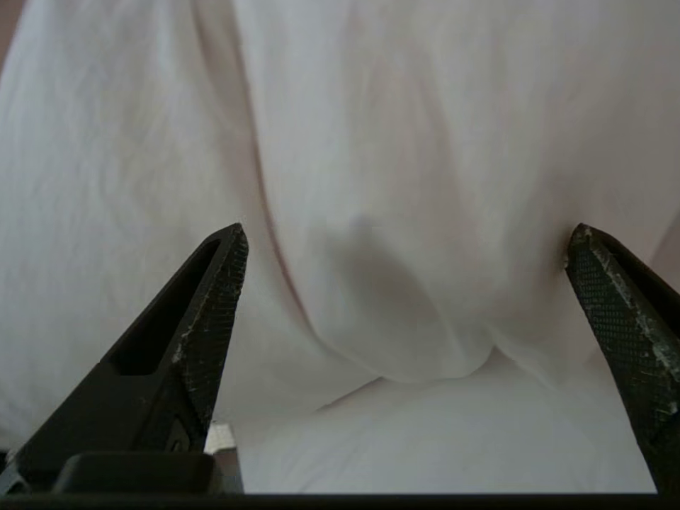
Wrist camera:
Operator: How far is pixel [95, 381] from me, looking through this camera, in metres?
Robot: 0.078 m
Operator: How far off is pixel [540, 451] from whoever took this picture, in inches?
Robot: 7.0 in
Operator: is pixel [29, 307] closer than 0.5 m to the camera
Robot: Yep
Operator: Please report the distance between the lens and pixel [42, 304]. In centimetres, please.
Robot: 21.9 cm
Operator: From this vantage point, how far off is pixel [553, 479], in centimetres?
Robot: 16.9 cm
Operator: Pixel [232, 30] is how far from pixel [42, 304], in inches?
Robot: 6.0 in
